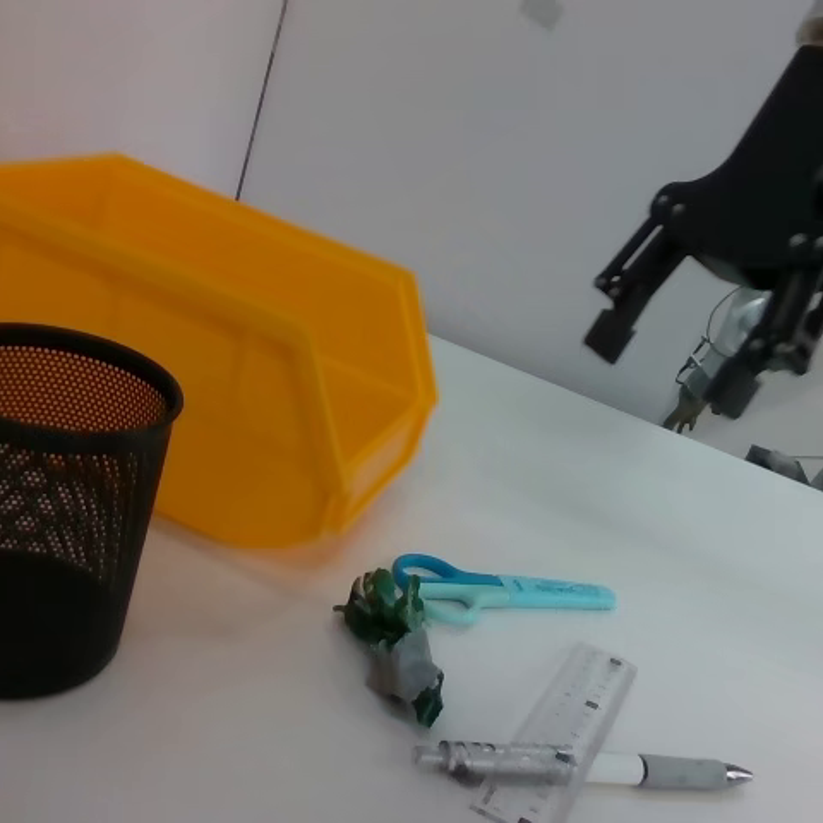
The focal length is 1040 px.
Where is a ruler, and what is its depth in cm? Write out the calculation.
Pixel: (576, 712)
Endpoints: (524, 723), (593, 758)
Size in pixels = sqrt((593 - 524)**2 + (758 - 723)**2) = 77 px
Real size ~ 2.9 cm
Distance from the camera = focal length * real size / size in pixels = 1040 * 2.9 / 77 = 39.2 cm
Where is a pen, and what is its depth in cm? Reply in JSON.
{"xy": [470, 763], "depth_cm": 37.8}
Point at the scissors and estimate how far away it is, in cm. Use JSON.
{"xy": [477, 592], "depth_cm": 48.4}
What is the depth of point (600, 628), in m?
0.51
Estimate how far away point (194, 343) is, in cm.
43.2
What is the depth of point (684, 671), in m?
0.50
